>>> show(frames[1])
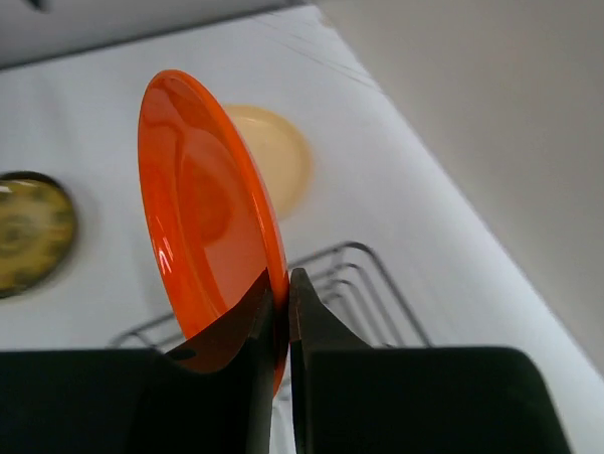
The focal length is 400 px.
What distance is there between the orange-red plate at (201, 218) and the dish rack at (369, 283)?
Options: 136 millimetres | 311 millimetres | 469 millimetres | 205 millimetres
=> 311 millimetres
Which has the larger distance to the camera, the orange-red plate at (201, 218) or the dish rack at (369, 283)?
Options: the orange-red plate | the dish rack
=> the dish rack
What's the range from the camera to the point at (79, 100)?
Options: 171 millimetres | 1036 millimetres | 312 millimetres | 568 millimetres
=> 568 millimetres
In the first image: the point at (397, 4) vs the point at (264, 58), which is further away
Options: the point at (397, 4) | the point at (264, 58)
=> the point at (264, 58)
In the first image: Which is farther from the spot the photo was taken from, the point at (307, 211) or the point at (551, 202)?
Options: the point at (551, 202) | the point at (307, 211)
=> the point at (307, 211)
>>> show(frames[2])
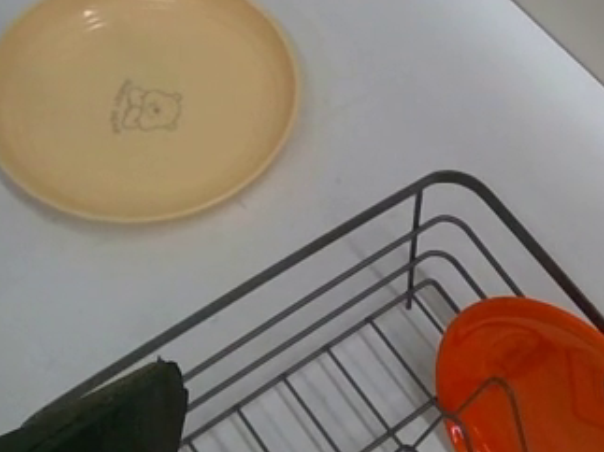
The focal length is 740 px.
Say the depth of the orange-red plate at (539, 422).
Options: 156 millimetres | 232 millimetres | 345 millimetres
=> 345 millimetres
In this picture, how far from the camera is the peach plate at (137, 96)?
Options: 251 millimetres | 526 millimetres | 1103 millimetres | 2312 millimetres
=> 526 millimetres
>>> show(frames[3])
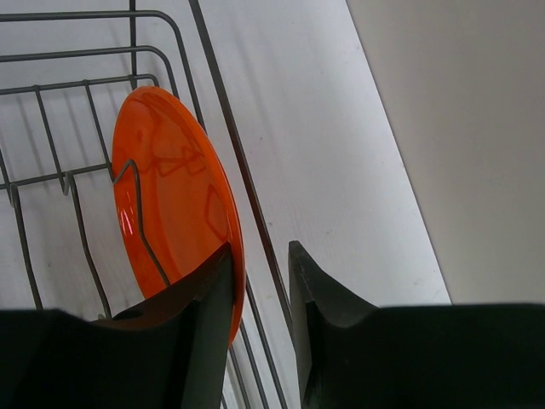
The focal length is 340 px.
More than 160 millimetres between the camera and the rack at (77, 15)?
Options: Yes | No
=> Yes
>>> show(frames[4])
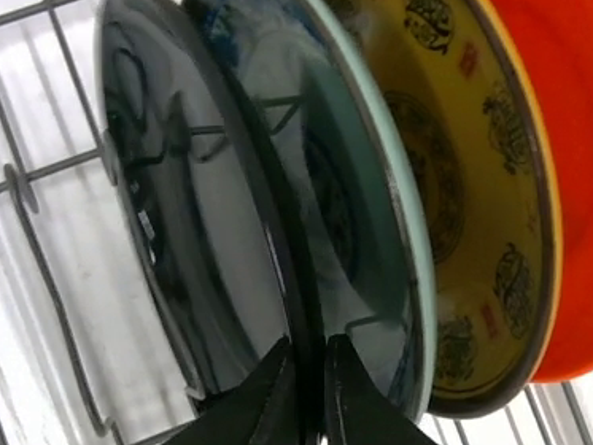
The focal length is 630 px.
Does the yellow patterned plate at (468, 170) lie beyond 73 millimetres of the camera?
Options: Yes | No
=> Yes
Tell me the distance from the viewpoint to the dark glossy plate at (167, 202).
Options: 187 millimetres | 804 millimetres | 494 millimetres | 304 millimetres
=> 187 millimetres
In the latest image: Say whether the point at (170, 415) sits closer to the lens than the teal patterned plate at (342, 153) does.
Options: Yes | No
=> No
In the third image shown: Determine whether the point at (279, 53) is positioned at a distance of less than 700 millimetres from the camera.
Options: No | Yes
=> Yes
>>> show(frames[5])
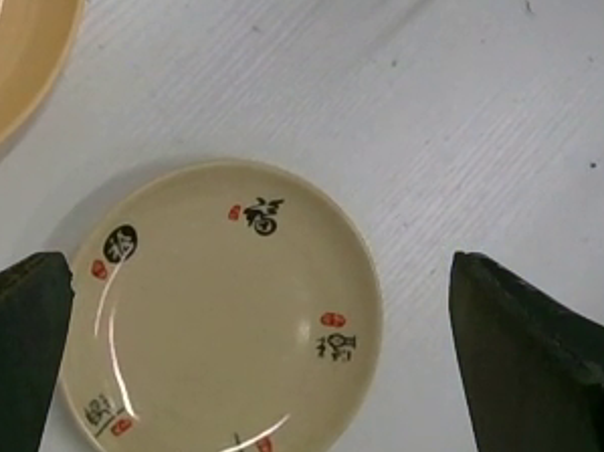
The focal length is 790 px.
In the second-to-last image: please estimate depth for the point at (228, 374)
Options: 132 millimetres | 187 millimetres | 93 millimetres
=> 187 millimetres
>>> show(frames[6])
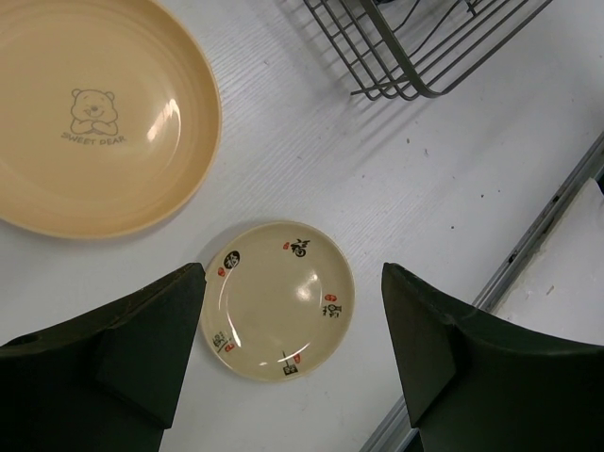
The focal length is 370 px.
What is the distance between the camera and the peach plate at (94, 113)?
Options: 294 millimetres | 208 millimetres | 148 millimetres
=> 294 millimetres
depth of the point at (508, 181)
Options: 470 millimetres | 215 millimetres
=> 470 millimetres
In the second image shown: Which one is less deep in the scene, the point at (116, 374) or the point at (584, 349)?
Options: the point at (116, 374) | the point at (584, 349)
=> the point at (584, 349)
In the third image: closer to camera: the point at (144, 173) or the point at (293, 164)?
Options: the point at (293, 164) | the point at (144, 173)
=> the point at (144, 173)
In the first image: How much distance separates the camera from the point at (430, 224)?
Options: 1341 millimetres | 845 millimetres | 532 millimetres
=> 532 millimetres
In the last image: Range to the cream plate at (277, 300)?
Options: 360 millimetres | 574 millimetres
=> 360 millimetres
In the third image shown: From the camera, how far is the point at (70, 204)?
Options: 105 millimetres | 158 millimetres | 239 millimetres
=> 239 millimetres
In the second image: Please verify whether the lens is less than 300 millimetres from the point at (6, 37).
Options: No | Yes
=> No
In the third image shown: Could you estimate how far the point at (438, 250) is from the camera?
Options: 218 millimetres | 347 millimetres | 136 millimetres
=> 347 millimetres
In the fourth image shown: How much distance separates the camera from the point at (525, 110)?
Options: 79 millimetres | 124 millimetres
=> 124 millimetres
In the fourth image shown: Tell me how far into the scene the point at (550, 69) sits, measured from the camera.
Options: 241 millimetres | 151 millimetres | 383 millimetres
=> 151 millimetres
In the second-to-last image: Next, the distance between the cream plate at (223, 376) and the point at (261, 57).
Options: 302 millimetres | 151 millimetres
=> 151 millimetres
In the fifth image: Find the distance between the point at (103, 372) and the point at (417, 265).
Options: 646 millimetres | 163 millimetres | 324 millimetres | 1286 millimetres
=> 163 millimetres
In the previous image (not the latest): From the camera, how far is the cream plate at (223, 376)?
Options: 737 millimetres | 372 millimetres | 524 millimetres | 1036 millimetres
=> 372 millimetres
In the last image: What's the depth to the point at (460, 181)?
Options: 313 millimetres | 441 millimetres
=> 441 millimetres
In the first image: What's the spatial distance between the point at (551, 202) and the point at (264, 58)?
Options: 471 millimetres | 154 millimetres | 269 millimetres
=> 471 millimetres
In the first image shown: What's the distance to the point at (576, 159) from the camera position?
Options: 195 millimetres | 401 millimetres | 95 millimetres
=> 401 millimetres
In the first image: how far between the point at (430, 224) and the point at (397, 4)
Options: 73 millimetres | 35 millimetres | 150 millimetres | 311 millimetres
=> 311 millimetres
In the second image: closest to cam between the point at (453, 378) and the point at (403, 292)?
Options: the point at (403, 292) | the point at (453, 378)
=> the point at (453, 378)
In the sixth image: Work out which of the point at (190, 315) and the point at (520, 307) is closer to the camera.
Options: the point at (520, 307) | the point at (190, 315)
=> the point at (190, 315)
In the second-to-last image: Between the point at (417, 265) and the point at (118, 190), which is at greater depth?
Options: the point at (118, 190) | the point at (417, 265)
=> the point at (417, 265)
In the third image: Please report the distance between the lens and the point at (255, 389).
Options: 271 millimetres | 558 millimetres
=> 271 millimetres
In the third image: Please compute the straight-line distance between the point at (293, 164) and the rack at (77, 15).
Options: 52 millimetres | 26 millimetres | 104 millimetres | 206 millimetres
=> 206 millimetres
